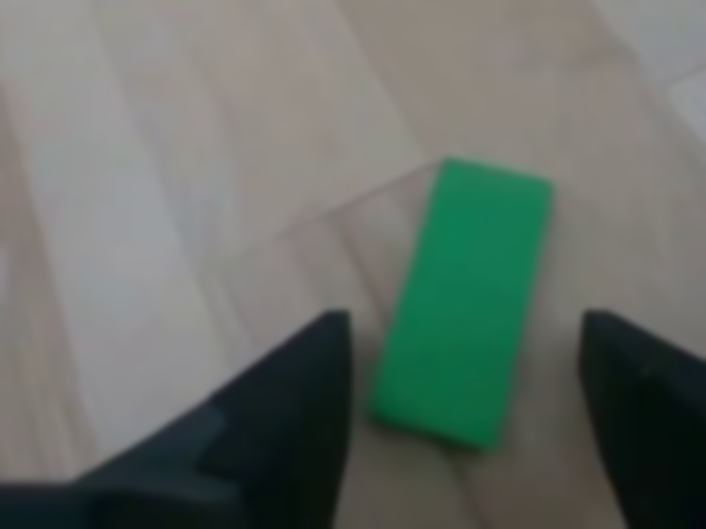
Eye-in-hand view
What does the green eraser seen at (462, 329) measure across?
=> Around 20 mm, I'd say.
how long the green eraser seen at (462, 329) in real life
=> 45 mm, roughly.
